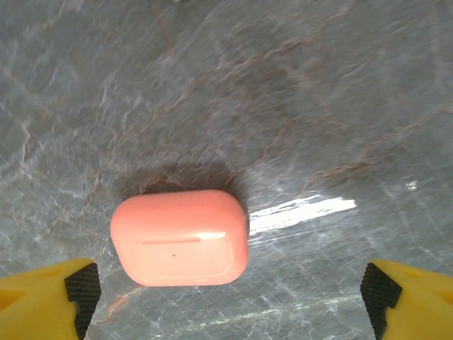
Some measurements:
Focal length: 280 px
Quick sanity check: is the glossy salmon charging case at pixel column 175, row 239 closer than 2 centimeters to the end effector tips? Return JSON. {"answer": false}
